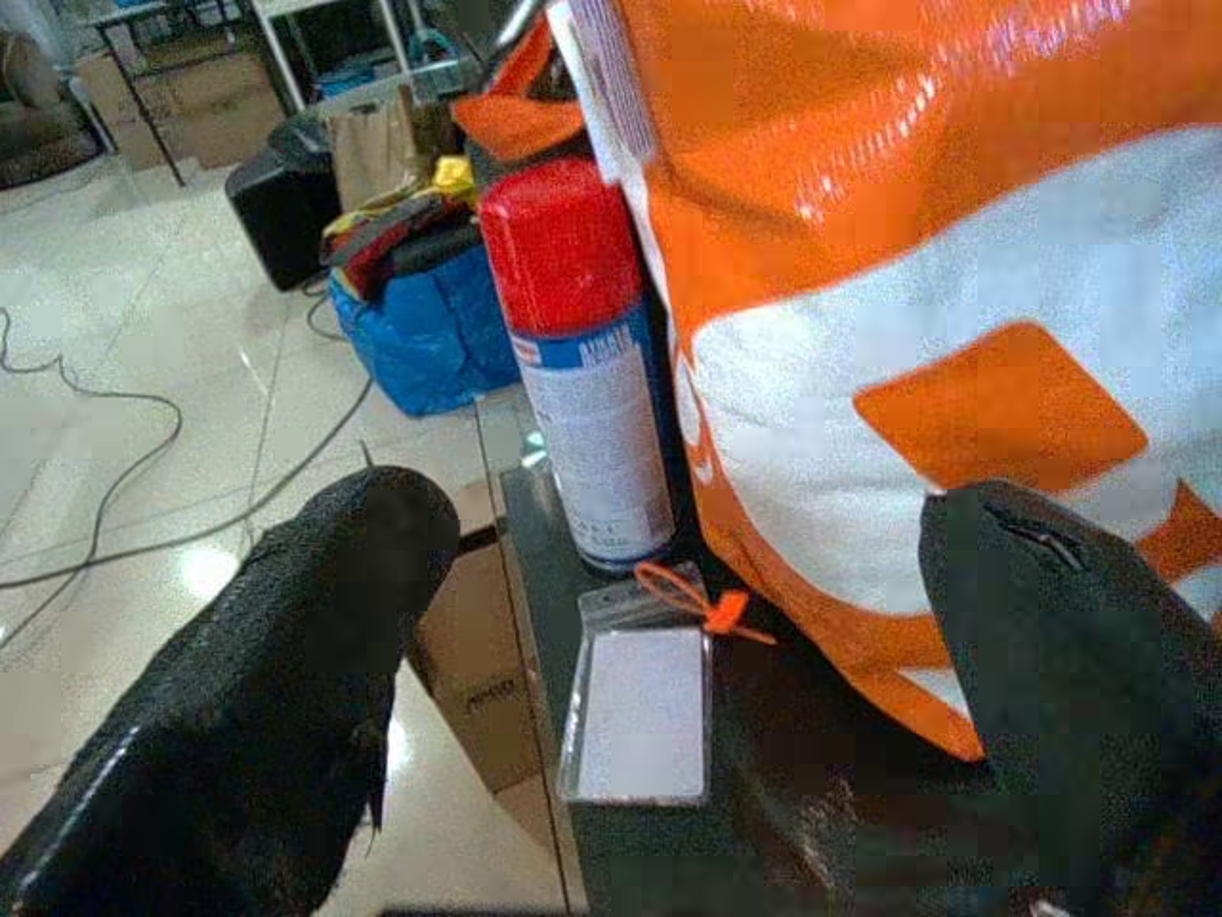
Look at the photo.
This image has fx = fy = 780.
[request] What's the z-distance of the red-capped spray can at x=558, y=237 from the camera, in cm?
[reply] roughly 28.1 centimetres
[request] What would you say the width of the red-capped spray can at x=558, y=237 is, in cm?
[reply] roughly 5.4 centimetres
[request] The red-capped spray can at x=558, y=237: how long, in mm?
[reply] roughly 186 millimetres
